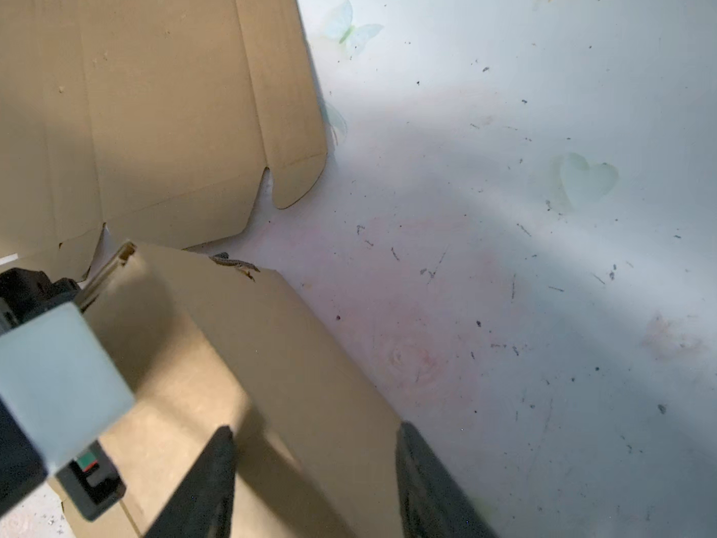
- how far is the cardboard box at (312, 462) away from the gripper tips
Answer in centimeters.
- Roughly 0.7 centimetres.
